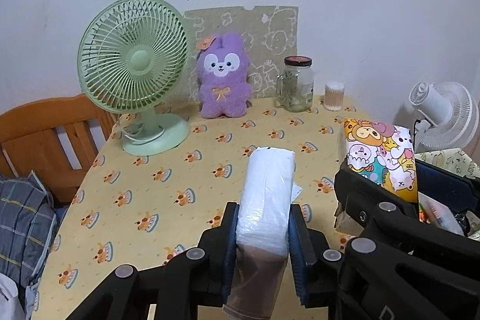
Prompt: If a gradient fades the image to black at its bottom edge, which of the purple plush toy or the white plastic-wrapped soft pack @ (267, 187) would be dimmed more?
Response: the white plastic-wrapped soft pack

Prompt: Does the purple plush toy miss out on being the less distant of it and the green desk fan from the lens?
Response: yes

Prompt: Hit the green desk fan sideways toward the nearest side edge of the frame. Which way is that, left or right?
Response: left

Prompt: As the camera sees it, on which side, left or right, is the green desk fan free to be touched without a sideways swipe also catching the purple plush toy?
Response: left

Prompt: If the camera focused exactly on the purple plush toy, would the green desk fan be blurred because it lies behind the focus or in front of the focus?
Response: in front of the focus

